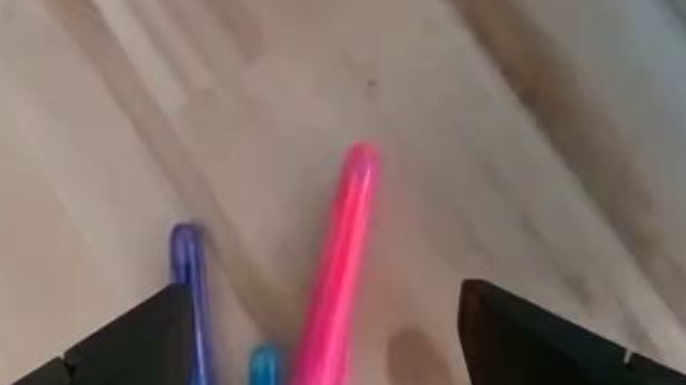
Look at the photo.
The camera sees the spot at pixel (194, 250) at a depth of 0.171m.
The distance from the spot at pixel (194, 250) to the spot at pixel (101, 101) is 0.059m.
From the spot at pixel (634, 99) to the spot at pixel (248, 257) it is 0.117m.
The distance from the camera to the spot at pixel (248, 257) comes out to 0.173m.
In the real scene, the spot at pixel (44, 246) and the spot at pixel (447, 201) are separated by 0.130m, point to point.
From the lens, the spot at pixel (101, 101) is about 0.178m away.
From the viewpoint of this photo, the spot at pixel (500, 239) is 0.166m away.
